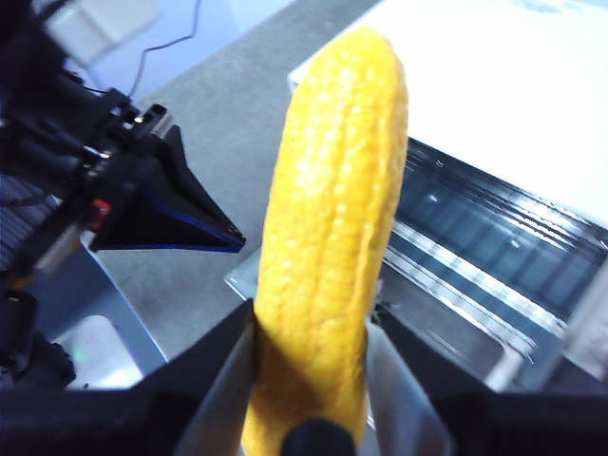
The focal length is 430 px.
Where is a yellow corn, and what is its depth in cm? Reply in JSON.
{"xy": [332, 218], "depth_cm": 10.2}
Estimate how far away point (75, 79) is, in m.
0.254
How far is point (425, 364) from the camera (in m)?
0.083
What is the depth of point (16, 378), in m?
0.409
